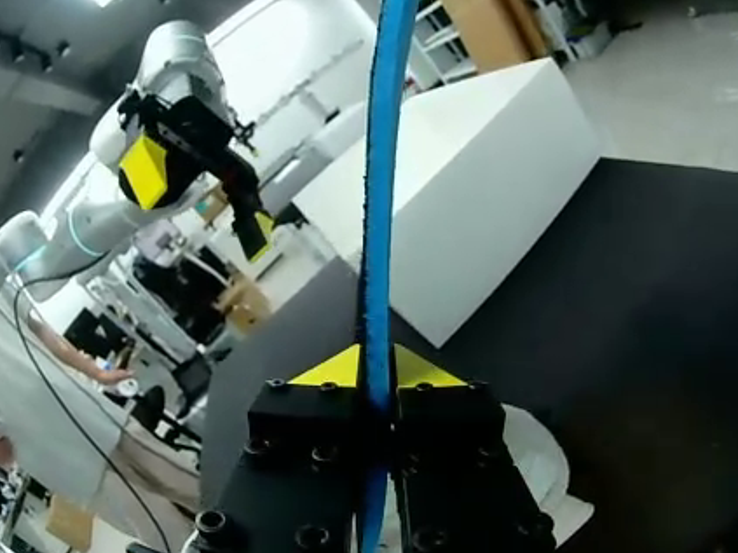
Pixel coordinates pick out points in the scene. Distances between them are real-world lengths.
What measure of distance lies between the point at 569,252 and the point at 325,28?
185.05 inches

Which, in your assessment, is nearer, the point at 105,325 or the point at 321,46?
the point at 105,325

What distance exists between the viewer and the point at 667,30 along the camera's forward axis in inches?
65.50

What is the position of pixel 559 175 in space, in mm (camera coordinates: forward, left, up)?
(353, -207, 104)

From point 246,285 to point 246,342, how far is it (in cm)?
245.1

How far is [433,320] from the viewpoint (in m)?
0.35

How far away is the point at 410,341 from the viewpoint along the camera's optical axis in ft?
1.33

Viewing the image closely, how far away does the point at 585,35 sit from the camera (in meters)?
2.18

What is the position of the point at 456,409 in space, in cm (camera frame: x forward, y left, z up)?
(8.4, -2.0, -3.2)

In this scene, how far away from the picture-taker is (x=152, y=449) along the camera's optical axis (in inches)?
32.42

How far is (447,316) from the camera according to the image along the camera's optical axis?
1.169 ft

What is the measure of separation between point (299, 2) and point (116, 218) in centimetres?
463.0

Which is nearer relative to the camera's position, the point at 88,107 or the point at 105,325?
the point at 105,325

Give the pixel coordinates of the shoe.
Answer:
[550, 482]

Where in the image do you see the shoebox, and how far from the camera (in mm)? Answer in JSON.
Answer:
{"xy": [473, 178], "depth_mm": 315}

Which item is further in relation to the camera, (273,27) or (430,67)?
(430,67)

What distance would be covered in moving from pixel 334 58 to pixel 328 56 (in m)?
0.33

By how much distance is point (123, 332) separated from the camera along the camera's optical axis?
6.122 ft

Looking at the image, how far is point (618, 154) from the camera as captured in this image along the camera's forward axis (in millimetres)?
1432
